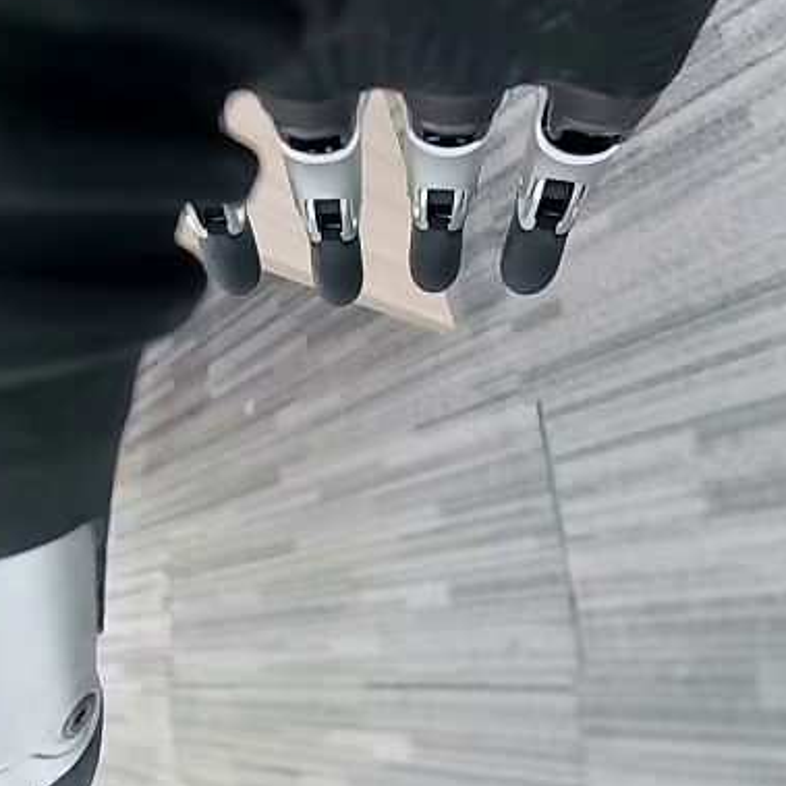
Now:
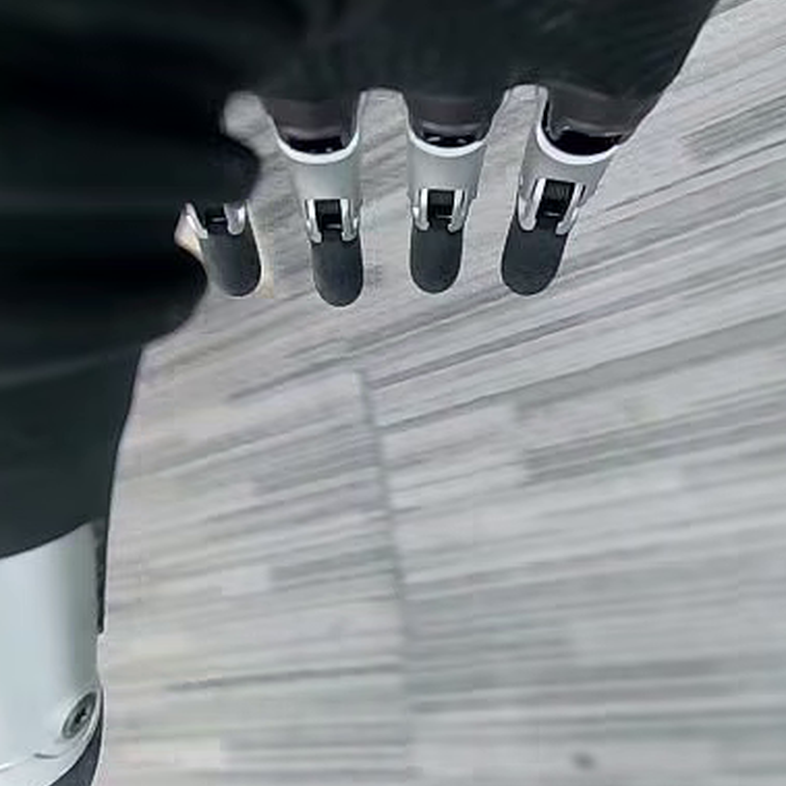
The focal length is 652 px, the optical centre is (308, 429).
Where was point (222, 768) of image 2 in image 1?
[408, 762]
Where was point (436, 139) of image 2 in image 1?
on the gripper
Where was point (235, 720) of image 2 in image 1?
[419, 719]
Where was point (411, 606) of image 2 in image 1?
[585, 631]
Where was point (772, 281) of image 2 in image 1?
out of view
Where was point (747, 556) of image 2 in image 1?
out of view
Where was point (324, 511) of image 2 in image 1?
[501, 531]
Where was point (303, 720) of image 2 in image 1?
[481, 728]
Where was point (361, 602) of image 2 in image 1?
[537, 622]
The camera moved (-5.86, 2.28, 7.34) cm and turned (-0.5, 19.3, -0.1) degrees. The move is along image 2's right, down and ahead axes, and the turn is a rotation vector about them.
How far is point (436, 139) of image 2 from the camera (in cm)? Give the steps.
Match in image 1: it moves with the camera, so can't triangulate
Estimated depth ≈ 16.4 cm
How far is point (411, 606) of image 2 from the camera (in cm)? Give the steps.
Match in image 1: (585, 631)
Lens distortion: small
With the camera's turn undone = (585, 631) rotated by (0.5, -19.3, 0.1) degrees = (350, 610)
Disparity in x = 350 - 411 = -61 px
Pixels from centre = 350 - 308 = 42 px
Depth = (focal length × move right - pixels from centre × move ahead) / disparity = (652 × (-5.86) - 42 × 7.34) / (-61) = (-3820.72 - 308.28) / (-61) = -4129 / (-61) = 67.7 cm
